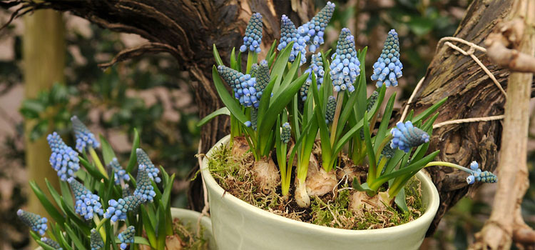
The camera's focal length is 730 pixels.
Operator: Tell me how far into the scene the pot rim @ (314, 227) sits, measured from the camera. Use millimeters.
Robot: 540 mm
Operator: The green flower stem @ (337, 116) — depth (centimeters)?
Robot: 58.8 cm
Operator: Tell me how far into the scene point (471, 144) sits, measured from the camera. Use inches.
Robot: 26.5 in
